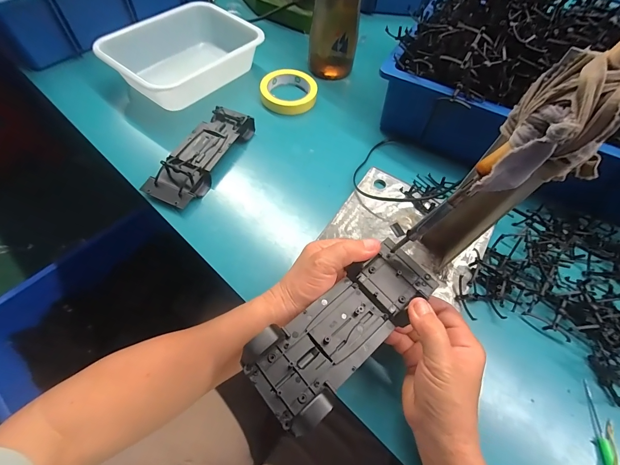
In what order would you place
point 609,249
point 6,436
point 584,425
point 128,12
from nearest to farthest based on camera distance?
point 6,436
point 584,425
point 609,249
point 128,12

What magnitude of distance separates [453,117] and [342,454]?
0.513 metres

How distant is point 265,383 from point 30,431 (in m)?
0.178

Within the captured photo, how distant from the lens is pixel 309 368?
0.256 metres

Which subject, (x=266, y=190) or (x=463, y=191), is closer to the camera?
(x=463, y=191)

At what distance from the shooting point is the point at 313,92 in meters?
0.543

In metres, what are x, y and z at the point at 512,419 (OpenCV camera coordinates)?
(0.213, 0.197, 0.315)

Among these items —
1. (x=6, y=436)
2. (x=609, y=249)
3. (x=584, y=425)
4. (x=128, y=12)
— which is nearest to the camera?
(x=6, y=436)

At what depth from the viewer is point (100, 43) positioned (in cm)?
48.4

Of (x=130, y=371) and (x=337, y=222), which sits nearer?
(x=130, y=371)

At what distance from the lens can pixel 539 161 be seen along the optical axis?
20.5 cm

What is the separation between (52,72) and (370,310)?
0.667 metres

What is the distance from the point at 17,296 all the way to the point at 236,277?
28.94 inches

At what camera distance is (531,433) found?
307mm

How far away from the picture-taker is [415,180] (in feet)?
1.498

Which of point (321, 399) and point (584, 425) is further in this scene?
point (584, 425)

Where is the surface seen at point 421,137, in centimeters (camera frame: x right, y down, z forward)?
(17.9, -15.2, 48.0)

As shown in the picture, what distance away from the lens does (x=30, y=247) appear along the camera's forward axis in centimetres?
105.5

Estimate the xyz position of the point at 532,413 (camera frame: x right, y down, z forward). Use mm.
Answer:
(233, 190, 314)

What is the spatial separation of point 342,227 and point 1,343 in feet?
2.981

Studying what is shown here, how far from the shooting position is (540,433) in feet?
1.003

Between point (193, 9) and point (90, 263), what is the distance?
0.711 meters

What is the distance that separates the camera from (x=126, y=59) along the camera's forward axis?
528 millimetres
